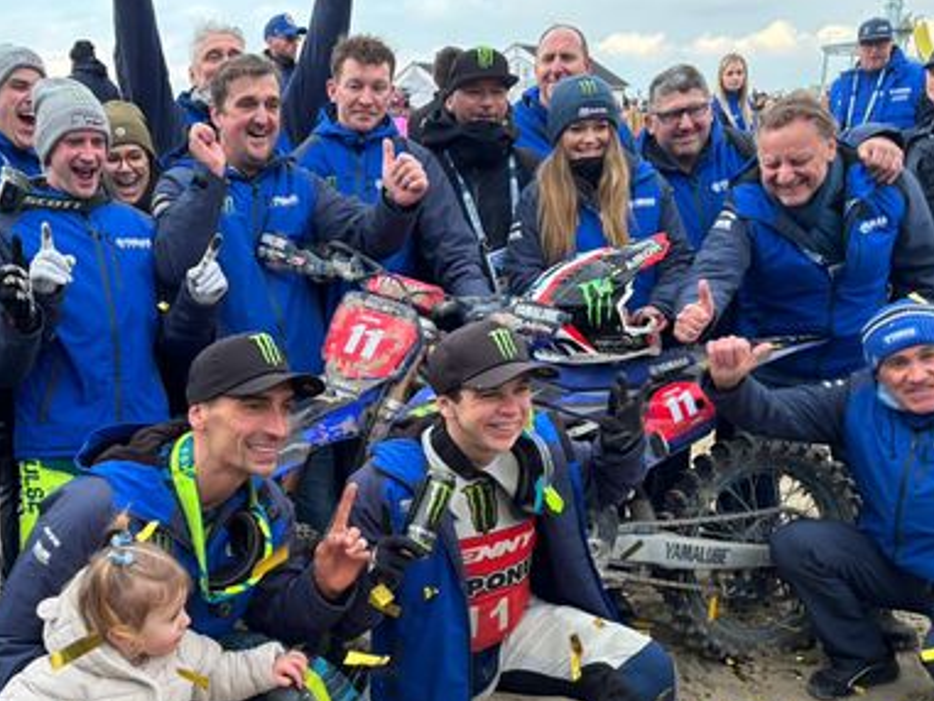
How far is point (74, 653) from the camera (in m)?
2.666
